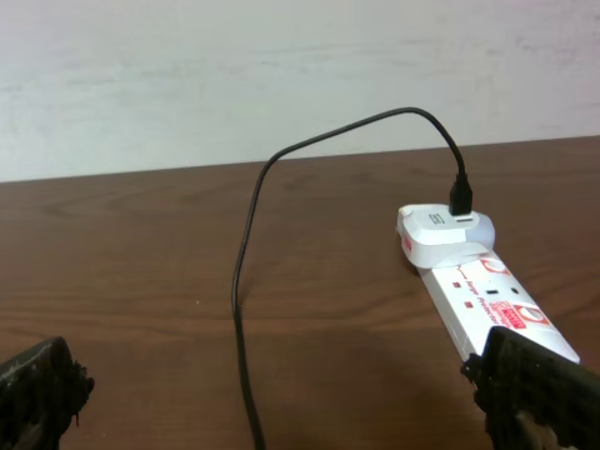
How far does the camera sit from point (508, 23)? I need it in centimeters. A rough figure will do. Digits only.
55
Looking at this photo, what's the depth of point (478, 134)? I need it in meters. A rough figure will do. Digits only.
0.63
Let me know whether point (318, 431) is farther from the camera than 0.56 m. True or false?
false
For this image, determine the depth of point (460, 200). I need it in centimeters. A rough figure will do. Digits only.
34
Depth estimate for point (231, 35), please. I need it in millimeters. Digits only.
530
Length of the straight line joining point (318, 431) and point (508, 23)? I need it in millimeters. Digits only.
554
